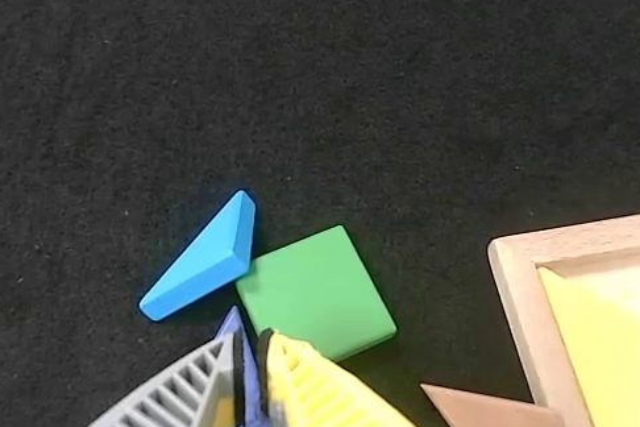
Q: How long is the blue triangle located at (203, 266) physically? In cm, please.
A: Around 3.9 cm
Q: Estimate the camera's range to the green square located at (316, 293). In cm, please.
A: Around 16.7 cm
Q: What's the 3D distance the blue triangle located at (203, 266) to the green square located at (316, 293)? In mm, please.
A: Around 32 mm
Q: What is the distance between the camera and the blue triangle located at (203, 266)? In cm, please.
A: Around 16.4 cm
